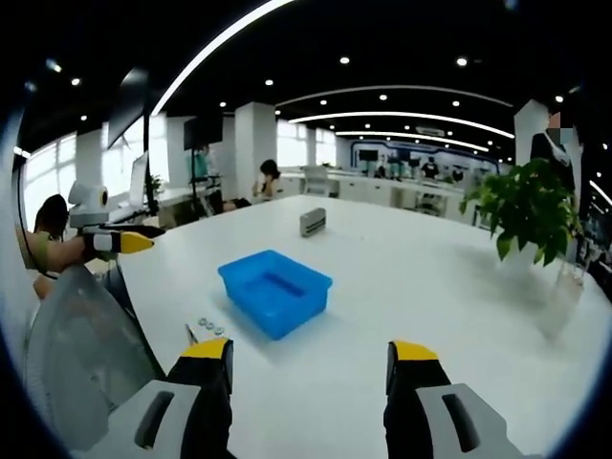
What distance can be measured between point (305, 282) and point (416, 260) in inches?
12.32

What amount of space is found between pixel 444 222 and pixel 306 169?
2683mm

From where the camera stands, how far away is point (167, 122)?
2991 mm

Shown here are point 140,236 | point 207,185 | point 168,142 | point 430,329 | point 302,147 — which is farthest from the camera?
point 302,147

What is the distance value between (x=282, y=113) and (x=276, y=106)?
2.327ft

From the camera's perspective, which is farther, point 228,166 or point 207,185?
point 228,166

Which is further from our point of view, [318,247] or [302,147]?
[302,147]

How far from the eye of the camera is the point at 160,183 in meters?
2.46

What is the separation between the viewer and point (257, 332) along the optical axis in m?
0.27

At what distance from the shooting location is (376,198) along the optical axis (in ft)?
8.54

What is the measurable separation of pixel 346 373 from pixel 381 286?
20.7 cm

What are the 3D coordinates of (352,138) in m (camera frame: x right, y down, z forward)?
(1.370, -3.359, 5.554)

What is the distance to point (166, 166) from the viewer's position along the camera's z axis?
3347mm

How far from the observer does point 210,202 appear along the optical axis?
2.34 m

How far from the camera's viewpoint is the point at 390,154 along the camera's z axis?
502.3cm

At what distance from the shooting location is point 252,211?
0.94 metres

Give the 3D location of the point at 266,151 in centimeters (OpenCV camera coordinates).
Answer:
(-92.8, -208.6, 405.5)

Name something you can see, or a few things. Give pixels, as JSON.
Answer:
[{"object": "potted plant", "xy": [526, 211]}]
